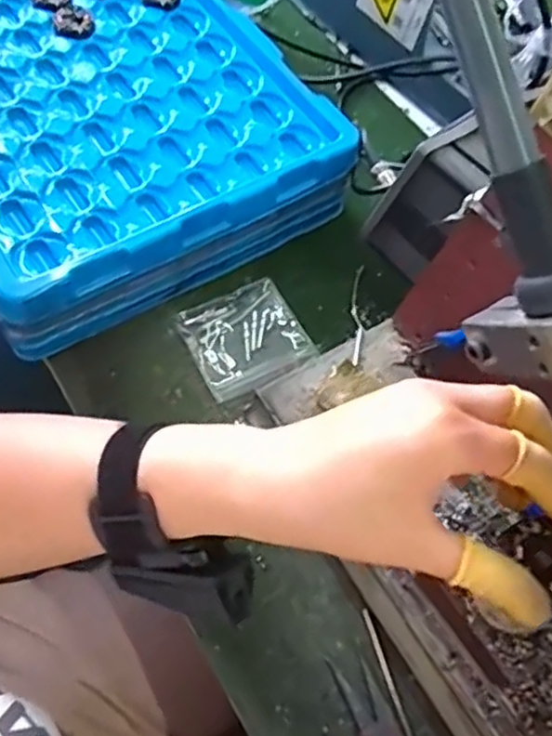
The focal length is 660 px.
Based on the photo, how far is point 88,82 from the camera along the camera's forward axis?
46.7 centimetres

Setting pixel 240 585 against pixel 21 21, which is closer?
pixel 240 585

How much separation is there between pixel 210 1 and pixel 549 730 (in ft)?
1.731

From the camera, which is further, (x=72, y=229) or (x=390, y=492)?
(x=72, y=229)

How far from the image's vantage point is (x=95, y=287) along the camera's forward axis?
395mm

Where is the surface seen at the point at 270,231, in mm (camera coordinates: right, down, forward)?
(-5, -100, 475)

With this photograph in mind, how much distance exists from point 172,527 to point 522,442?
14.9 centimetres

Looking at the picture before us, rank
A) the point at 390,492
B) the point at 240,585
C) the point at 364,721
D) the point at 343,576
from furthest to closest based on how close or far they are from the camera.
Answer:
the point at 343,576 > the point at 364,721 > the point at 240,585 > the point at 390,492

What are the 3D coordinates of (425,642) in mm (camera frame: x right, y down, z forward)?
(71, 134, 346)

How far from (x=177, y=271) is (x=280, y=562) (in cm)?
19.3

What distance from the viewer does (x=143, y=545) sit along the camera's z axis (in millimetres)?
299

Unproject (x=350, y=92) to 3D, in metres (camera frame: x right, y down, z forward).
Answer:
(0.064, -0.245, 0.578)

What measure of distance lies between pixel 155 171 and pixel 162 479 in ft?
0.775

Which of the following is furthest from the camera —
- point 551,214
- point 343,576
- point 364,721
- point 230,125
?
point 230,125

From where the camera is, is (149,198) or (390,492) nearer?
(390,492)

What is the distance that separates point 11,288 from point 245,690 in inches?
9.96

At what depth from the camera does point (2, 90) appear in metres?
0.450

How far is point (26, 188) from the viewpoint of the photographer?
0.416 meters

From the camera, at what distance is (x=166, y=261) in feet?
1.364

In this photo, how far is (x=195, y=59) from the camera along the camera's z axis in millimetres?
495

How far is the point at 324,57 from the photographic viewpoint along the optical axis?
0.604m

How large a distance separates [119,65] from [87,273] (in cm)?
19.8

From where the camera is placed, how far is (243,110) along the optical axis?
0.478 m
